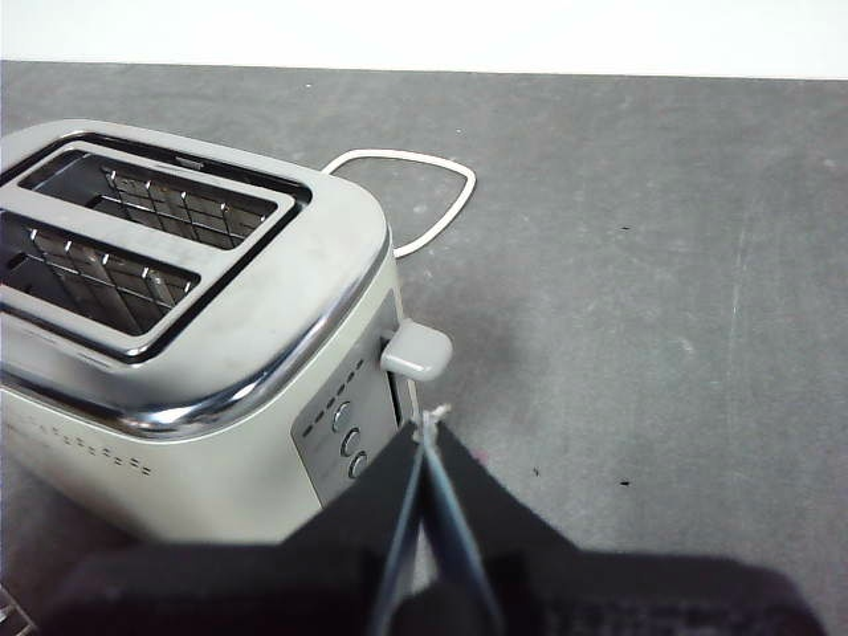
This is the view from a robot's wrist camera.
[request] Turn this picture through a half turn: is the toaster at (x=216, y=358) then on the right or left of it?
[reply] right
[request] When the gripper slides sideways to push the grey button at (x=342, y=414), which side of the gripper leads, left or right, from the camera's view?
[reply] left
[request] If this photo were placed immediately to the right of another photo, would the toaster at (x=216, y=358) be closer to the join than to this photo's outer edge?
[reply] yes
